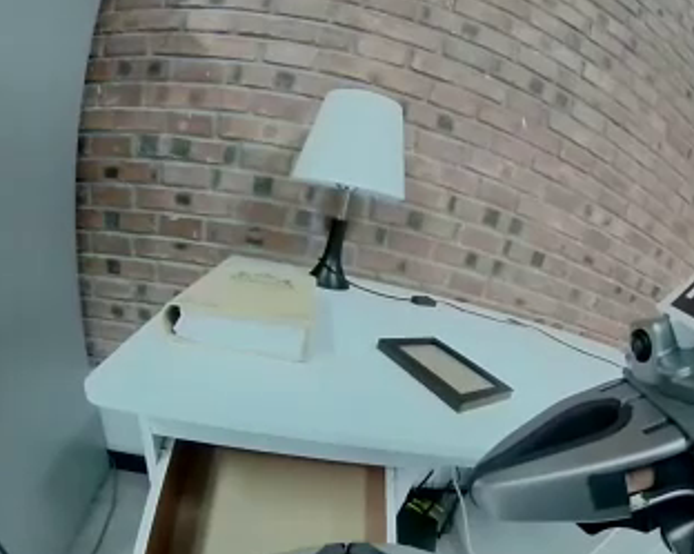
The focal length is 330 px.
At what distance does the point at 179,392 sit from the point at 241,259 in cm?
54.8

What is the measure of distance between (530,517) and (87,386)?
0.335 metres

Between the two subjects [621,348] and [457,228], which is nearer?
[457,228]

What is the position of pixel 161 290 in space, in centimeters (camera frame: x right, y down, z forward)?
(-47.2, 1.3, 81.0)

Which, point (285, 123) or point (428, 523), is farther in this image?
point (428, 523)

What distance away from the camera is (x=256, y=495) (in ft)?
1.295

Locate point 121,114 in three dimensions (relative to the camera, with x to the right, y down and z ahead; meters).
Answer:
(-0.502, -0.405, 0.706)

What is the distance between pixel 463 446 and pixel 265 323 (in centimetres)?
23.8

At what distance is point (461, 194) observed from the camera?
84.1cm

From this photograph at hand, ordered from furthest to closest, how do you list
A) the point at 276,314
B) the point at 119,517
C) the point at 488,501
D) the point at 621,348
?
the point at 621,348
the point at 119,517
the point at 276,314
the point at 488,501

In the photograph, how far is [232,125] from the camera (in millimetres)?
748

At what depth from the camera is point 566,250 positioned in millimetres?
905

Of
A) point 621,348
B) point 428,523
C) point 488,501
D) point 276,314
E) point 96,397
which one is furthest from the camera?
point 621,348

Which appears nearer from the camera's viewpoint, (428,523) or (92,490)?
(92,490)

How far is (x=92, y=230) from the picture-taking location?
75.3cm

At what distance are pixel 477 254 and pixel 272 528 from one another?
0.793m

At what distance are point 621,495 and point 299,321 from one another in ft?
1.030

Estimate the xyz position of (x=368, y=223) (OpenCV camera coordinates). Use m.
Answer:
(0.050, -0.129, 0.835)

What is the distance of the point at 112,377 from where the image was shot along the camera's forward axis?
0.840ft

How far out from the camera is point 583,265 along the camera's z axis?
3.023 ft

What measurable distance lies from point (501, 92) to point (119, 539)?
1539mm

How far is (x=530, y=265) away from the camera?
2.966 feet

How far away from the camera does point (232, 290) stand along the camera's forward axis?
40.7 cm
